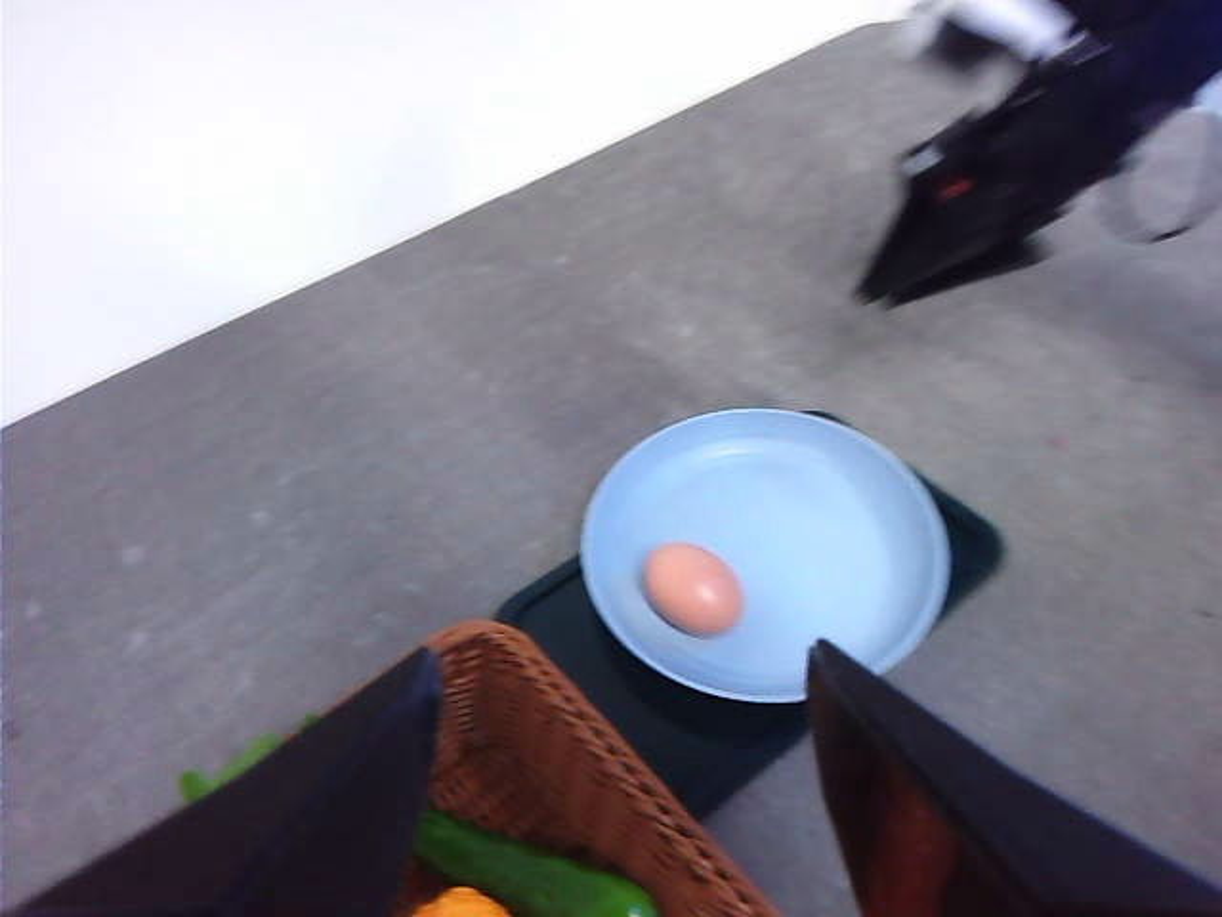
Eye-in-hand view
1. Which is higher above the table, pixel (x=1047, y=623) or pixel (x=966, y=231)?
pixel (x=966, y=231)
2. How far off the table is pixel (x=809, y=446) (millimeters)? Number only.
16
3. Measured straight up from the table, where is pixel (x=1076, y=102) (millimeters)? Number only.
230
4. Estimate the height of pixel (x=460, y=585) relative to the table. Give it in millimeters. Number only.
0
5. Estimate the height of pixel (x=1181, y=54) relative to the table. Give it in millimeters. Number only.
249
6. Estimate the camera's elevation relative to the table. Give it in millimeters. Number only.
428
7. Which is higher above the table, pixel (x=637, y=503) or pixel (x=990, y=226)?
pixel (x=990, y=226)
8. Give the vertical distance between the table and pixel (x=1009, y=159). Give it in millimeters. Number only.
203
